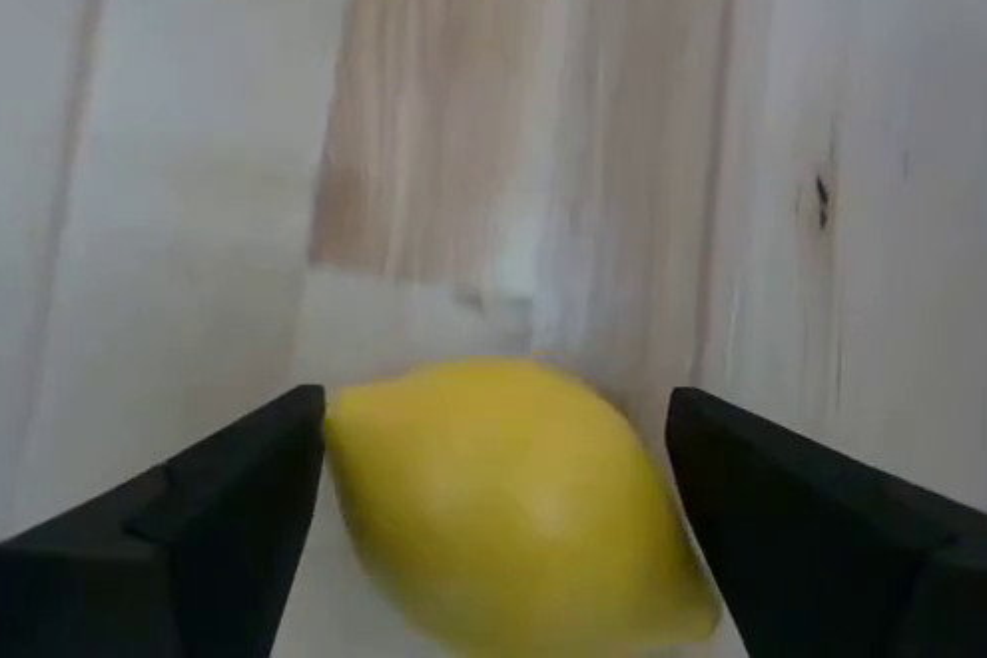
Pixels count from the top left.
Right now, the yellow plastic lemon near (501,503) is 2.2cm from the gripper tips.
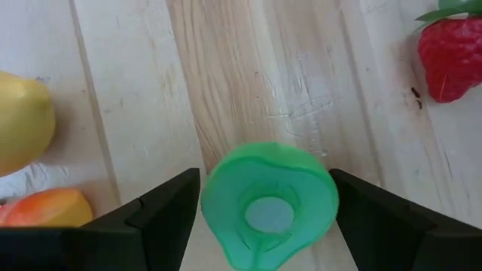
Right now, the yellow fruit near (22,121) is 9.8cm from the gripper tips.
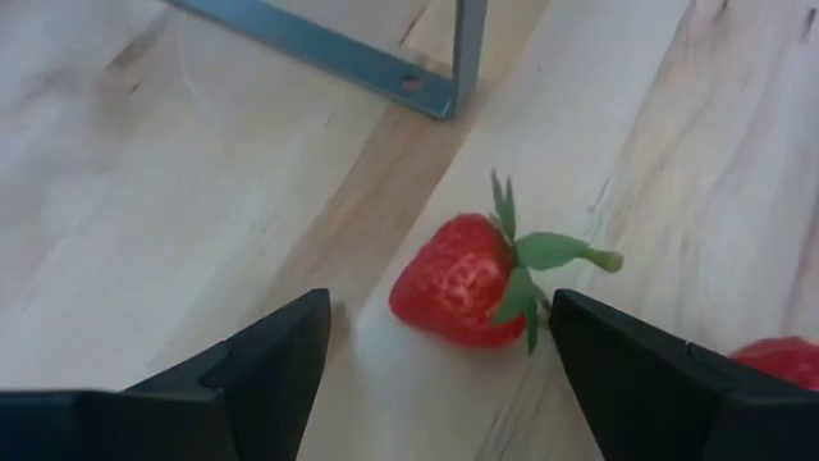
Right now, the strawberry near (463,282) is 2.5cm from the gripper tips.
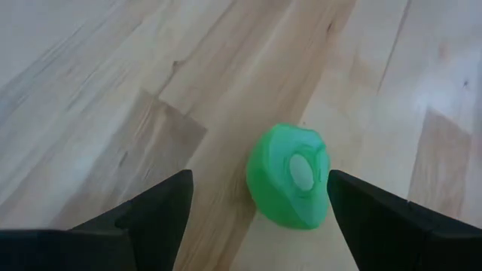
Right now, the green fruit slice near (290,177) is 1.6cm from the gripper tips.
